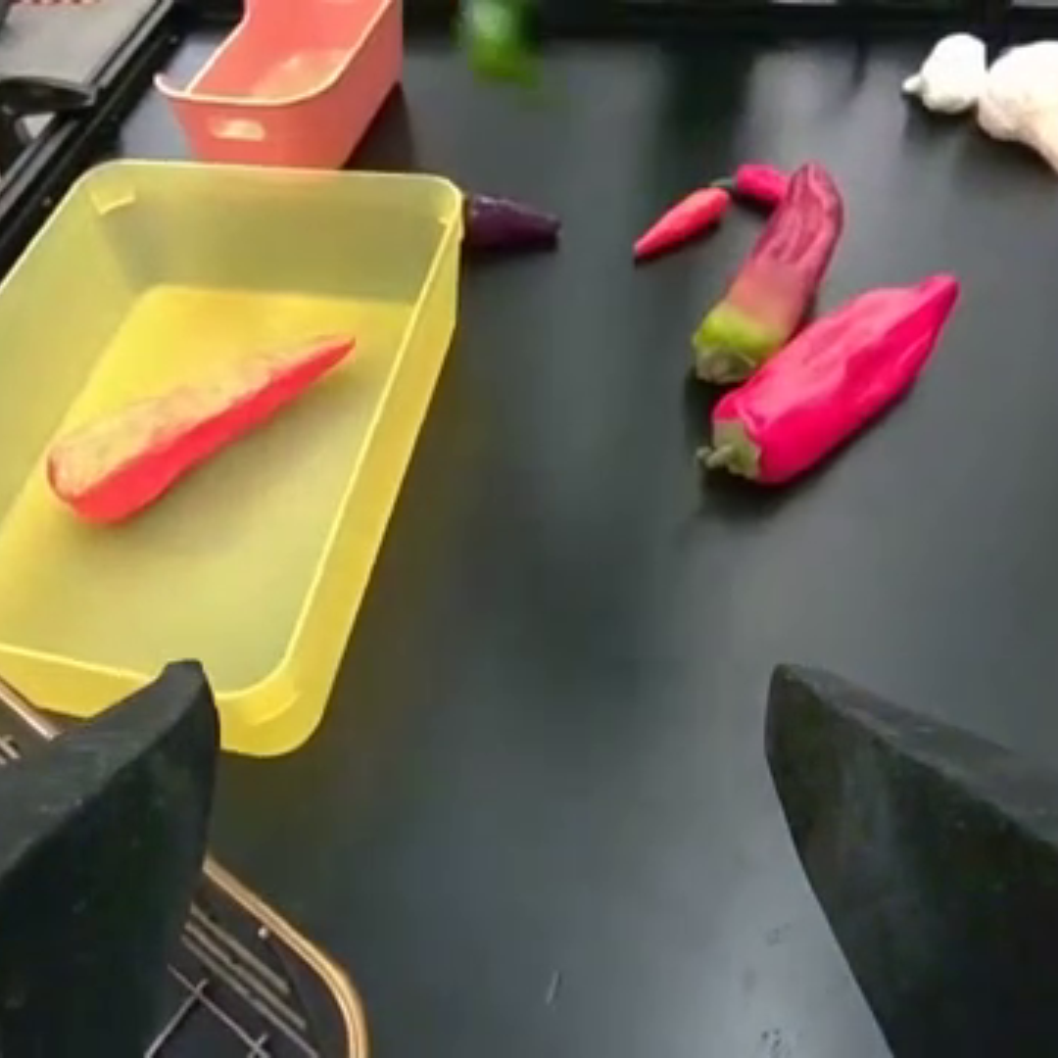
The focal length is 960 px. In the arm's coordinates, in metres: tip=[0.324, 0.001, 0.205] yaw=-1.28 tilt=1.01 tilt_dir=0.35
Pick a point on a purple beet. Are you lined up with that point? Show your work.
Purple beet: at (504, 224)
Going straight down, the gripper lands at: (515, 1046)
Offset right in the image ≈ 0.018 m
Offset up in the image ≈ 0.360 m
Image right, in the arm's axes = (cos(yaw), sin(yaw)) = (cos(-1.28), sin(-1.28)) = (0.287, -0.958)
Image up, in the arm's axes = (-sin(yaw), cos(yaw)) = (0.958, 0.287)
Move = offset right × image right + offset up × image up = 0.018 × (0.287, -0.958) + 0.360 × (0.958, 0.287) = (0.350, 0.086) m
New position = tip + move = (0.324, 0.001) + (0.350, 0.086) = (0.674, 0.087) m
Length of the move = √(0.350² + 0.086²) = 0.360 m
Lined up (within 0.02 m)? 0.360 ≥ 0.02, so no
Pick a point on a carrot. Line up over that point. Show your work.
Carrot: at (124, 456)
Going straight down, the gripper lands at: (515, 1046)
Offset right in the image ≈ -0.144 m
Offset up in the image ≈ 0.211 m
Image right, in the arm's axes = (cos(yaw), sin(yaw)) = (cos(-1.28), sin(-1.28)) = (0.287, -0.958)
Image up, in the arm's axes = (-sin(yaw), cos(yaw)) = (0.958, 0.287)
Move = offset right × image right + offset up × image up = -0.144 × (0.287, -0.958) + 0.211 × (0.958, 0.287) = (0.161, 0.199) m
New position = tip + move = (0.324, 0.001) + (0.161, 0.199) = (0.485, 0.200) m
Length of the move = √(0.161² + 0.199²) = 0.256 m
Already lined up (within 0.02 m)? 0.256 ≥ 0.02, so no
